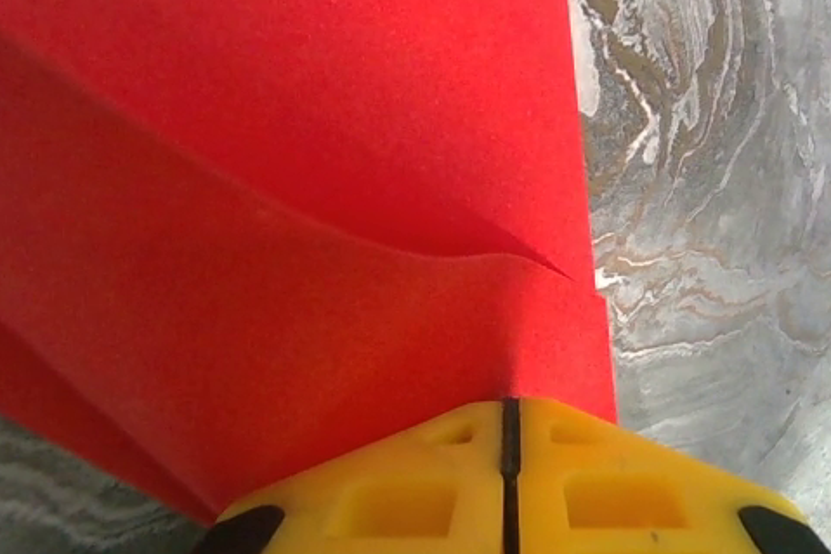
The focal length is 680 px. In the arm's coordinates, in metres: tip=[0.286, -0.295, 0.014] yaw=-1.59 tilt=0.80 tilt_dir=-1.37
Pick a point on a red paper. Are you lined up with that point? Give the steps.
Red paper: at (261, 211)
Going straight down, the gripper lands at: (494, 428)
Error right in the image: about -0.029 m
Error up in the image: about 0.039 m
Image right, in the arm's axes = (cos(yaw), sin(yaw)) = (cos(-1.59), sin(-1.59)) = (-0.019, -1.000)
Image up, in the arm's axes = (-sin(yaw), cos(yaw)) = (1.000, -0.019)
Move = error right * image right + error up * image up = -0.029 * (-0.019, -1.000) + 0.039 * (1.000, -0.019) = (0.040, 0.028) m
Target = tip + move = (0.286, -0.295) + (0.040, 0.028) = (0.326, -0.267) m
Length of the move = sqrt(0.040^2 + 0.028^2) = 0.049 m
Lined up (within 0.02 m)? 0.049 >= 0.02, so no
